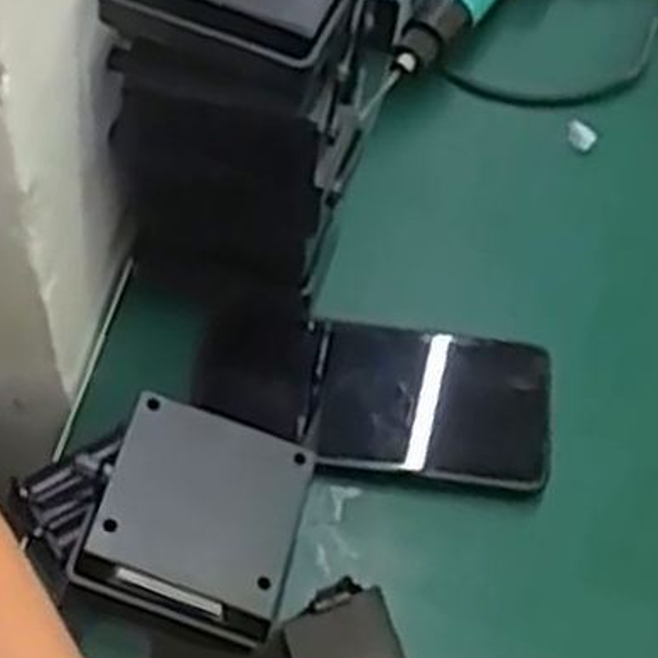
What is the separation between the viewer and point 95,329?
0.62 meters

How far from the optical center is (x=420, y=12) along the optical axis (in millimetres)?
723

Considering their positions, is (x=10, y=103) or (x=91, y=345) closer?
(x=10, y=103)

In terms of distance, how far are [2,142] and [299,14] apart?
12.4cm

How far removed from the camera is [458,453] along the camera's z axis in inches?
24.16

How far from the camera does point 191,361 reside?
64.7 cm

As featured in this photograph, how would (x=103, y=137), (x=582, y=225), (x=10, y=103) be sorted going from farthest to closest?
(x=582, y=225)
(x=103, y=137)
(x=10, y=103)

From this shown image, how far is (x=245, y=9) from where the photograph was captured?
1.600 feet

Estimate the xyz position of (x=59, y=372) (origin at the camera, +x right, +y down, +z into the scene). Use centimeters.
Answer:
(-13.1, 2.1, 61.1)

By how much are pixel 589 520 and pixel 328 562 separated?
0.13m

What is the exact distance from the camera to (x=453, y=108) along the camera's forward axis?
2.438 feet

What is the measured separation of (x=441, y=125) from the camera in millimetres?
740

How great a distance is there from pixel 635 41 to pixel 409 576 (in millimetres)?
364

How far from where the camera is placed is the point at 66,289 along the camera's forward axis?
0.57 metres

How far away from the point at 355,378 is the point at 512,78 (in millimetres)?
230

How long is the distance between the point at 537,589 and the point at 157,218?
0.808 ft

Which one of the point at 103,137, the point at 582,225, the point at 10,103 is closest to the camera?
the point at 10,103

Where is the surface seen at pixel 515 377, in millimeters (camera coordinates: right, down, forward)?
(89, 23, 634)

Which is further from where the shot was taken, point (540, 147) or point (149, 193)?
point (540, 147)

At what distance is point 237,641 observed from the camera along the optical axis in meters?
0.54

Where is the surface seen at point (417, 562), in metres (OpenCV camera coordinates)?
(0.039, 0.107, 0.597)

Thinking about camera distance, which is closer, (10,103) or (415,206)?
(10,103)

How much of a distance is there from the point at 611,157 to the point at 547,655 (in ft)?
0.93
